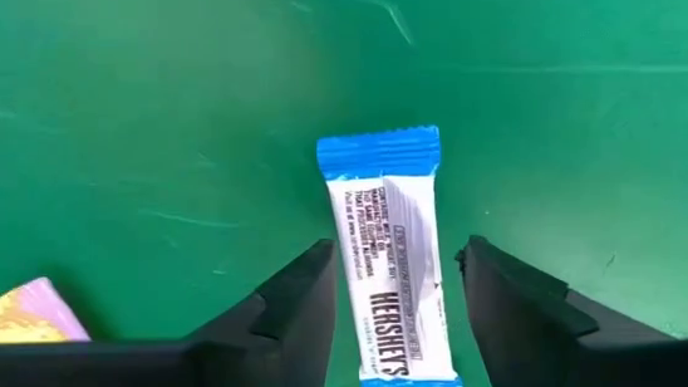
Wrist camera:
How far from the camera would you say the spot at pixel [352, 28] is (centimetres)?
10.5
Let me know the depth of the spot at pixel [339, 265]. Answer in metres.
0.126
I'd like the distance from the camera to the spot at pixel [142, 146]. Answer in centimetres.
12.1
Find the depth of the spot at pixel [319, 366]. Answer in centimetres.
8.1
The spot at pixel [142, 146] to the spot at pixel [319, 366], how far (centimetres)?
8.2
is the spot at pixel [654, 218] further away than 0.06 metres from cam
Yes.
